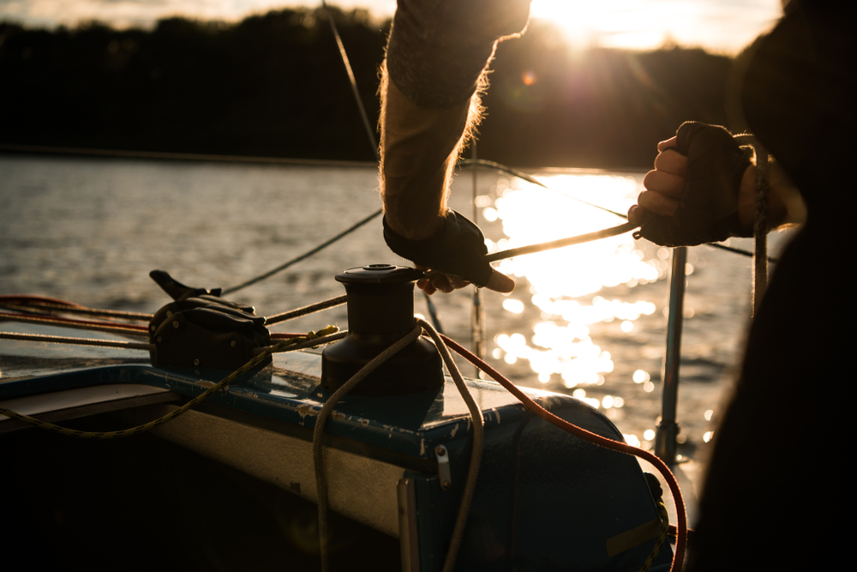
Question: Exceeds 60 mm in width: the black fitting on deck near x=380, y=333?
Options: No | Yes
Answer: Yes

